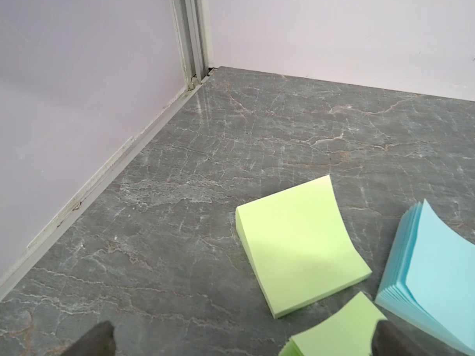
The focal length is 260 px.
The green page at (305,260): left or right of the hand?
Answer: right
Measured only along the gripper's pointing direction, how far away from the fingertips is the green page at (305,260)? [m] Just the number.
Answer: 0.09
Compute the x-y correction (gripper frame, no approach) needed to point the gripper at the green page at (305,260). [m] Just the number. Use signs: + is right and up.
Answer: (0.05, -0.04)
